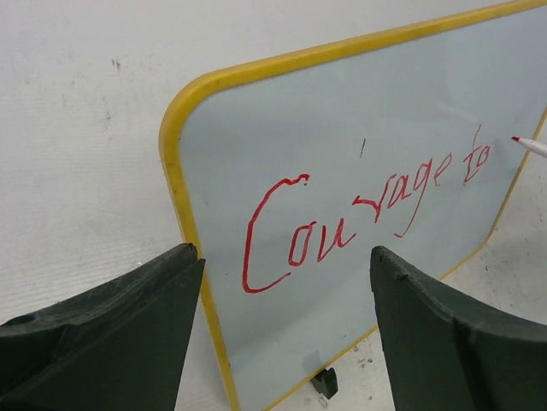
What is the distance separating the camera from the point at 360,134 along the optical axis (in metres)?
0.190

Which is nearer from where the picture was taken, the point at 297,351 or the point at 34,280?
the point at 297,351

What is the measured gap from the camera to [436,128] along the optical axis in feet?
0.764

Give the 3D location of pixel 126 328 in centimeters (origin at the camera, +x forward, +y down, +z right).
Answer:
(8.9, 2.9, -3.5)

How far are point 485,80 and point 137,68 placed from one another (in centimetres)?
32.3

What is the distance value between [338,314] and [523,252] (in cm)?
36.4

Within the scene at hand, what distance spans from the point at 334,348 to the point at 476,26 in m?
0.257

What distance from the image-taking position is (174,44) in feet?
1.346

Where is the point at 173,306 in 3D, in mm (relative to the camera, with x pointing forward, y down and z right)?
(120, 32, -32)

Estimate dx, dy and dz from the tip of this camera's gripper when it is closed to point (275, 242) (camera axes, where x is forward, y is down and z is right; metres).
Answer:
(0.044, 0.001, -0.002)

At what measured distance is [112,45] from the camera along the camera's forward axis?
385 mm

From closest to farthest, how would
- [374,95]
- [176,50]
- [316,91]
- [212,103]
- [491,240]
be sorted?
[212,103] → [316,91] → [374,95] → [176,50] → [491,240]

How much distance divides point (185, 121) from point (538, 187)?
60.6 centimetres

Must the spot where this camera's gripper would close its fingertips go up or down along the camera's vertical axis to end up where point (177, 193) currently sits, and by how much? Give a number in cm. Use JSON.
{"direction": "up", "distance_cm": 2.4}

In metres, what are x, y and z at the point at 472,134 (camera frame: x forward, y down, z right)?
(0.266, -0.053, 0.148)

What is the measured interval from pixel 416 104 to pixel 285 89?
0.097 meters

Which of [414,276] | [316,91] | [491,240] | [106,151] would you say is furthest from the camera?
[491,240]

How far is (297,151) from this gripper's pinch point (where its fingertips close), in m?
0.048

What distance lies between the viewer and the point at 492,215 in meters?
0.396

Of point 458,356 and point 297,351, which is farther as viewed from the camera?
point 297,351

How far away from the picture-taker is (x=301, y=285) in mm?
230

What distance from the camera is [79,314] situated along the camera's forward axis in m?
0.081

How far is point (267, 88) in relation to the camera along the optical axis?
0.143m

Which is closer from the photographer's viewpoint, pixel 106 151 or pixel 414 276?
pixel 414 276

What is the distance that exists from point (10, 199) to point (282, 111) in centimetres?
27.3

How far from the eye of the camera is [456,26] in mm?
192

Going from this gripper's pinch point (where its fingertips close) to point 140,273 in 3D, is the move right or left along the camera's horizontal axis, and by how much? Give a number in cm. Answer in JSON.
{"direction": "left", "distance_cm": 4.3}
